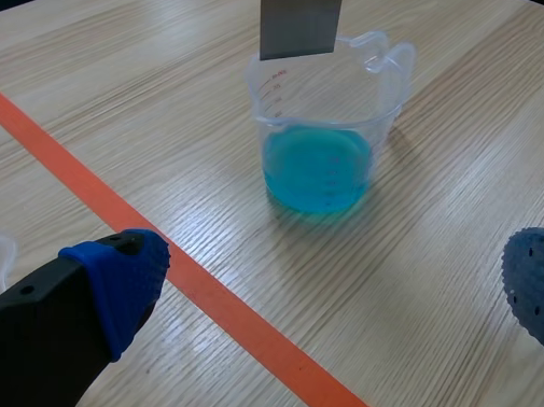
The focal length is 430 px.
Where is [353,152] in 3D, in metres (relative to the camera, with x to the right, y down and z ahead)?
(0.048, -0.030, 0.247)

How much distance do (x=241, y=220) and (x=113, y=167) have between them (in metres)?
0.109

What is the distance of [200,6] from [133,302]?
1.487ft

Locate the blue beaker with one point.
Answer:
[321, 124]

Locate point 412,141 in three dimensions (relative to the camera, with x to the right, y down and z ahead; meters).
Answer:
(0.113, -0.050, 0.338)

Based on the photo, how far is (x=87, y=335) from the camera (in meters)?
0.087

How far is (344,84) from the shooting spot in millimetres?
299

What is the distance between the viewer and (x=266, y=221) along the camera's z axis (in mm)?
287

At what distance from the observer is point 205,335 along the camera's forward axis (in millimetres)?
236

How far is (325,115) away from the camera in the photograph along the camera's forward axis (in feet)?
1.053

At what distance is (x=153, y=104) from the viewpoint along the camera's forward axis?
1.214 feet

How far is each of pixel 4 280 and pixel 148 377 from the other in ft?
0.368

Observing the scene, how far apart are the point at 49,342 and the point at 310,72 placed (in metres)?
0.252

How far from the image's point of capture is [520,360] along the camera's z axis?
8.66 inches

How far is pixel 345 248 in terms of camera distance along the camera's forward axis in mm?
271

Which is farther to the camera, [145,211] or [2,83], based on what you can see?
[2,83]

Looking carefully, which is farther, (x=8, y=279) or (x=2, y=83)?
(x=2, y=83)

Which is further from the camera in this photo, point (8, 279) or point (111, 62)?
point (111, 62)
